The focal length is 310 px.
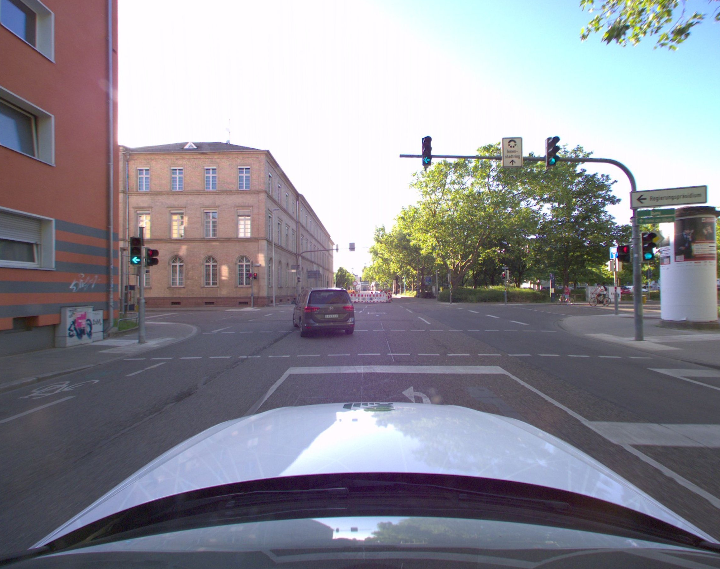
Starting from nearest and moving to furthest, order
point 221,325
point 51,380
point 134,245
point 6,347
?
1. point 51,380
2. point 6,347
3. point 134,245
4. point 221,325

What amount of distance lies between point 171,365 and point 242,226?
2328 cm

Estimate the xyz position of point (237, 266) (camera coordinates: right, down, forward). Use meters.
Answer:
(-10.84, -1.62, 27.34)

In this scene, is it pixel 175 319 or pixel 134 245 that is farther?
pixel 175 319

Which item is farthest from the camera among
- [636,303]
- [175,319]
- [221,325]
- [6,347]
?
[636,303]

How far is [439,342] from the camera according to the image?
8654 mm

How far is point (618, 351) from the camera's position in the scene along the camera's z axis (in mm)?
7472

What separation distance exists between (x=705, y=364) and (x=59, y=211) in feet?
52.2

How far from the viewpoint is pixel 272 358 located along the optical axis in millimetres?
6980

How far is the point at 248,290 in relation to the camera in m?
27.1

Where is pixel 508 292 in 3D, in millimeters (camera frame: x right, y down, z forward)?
(14964, 762, 30642)

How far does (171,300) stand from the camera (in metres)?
27.0

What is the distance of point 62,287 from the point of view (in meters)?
8.55

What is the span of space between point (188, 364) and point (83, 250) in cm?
584

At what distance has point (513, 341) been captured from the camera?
28.5 feet

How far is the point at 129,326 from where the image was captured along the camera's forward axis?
11760 mm

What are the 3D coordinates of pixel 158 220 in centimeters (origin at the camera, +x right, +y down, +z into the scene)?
(-1777, -558, 2728)

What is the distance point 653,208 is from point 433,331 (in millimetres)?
7311

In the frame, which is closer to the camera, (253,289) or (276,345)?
(276,345)

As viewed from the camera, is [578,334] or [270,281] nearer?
[578,334]

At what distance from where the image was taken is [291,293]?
36.3 metres

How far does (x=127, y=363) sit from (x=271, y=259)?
75.3 feet

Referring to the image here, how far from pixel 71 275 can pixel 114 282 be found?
150 centimetres
